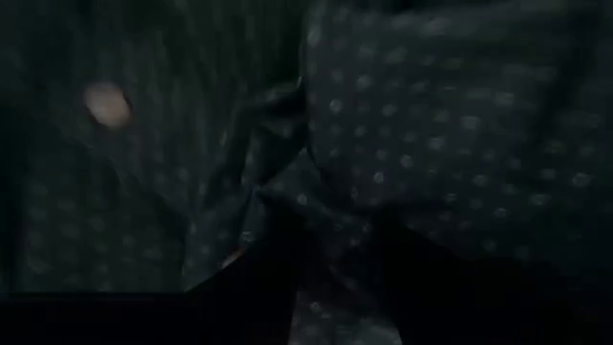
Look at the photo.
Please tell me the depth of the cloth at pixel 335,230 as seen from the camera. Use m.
0.101 metres.

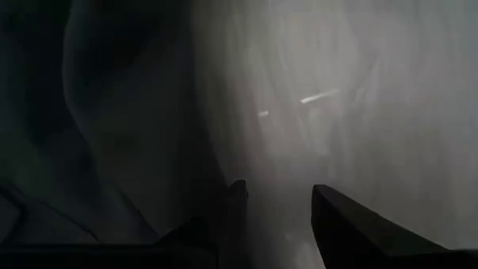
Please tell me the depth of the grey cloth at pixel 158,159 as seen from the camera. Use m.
0.128 metres.

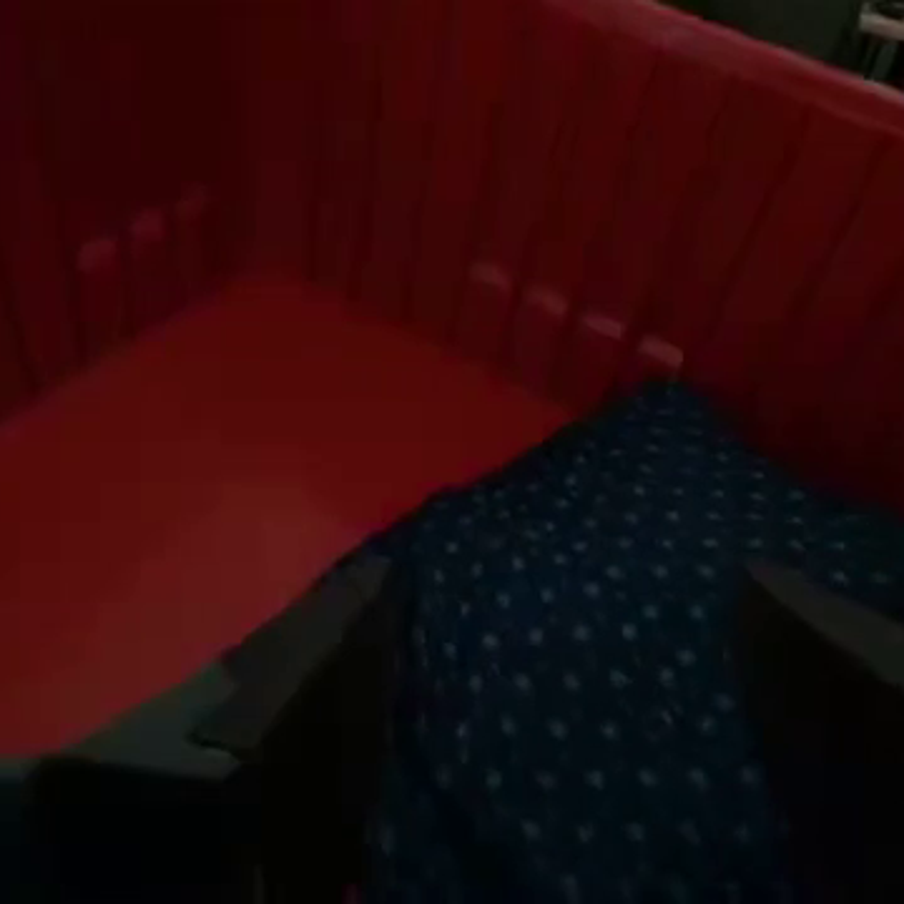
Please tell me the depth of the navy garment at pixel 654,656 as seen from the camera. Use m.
0.260 metres.

